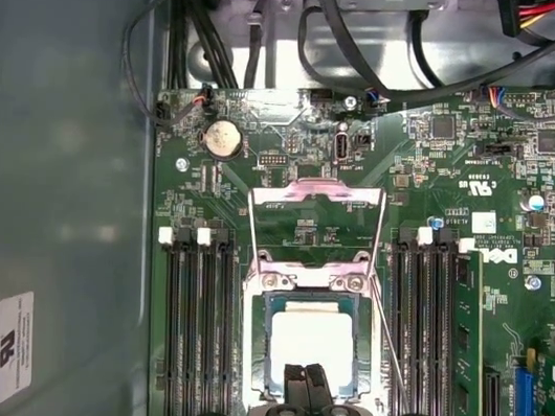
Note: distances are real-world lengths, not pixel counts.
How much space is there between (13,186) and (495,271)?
227 millimetres

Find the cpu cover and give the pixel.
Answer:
[314,193]

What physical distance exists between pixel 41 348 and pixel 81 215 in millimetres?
51

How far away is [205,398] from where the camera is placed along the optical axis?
0.750ft

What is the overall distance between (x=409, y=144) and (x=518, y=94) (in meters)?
0.067

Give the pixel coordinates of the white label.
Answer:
(15,348)

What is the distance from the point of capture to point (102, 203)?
181mm

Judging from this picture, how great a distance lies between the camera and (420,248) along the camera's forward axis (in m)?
0.218

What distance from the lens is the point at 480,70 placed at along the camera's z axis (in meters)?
0.244

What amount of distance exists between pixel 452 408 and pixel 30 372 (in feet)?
0.660

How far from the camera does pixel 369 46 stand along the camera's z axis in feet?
0.812

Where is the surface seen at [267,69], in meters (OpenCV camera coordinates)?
(-0.006, -0.084, 0.252)

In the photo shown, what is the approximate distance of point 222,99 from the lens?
0.238m

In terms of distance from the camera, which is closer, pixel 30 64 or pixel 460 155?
pixel 30 64

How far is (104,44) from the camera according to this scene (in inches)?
7.14

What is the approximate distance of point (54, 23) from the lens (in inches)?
5.71

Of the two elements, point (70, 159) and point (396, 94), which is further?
point (396, 94)

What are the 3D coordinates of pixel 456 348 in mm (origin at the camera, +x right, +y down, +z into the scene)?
(94, 74, 217)

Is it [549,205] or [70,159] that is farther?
[549,205]
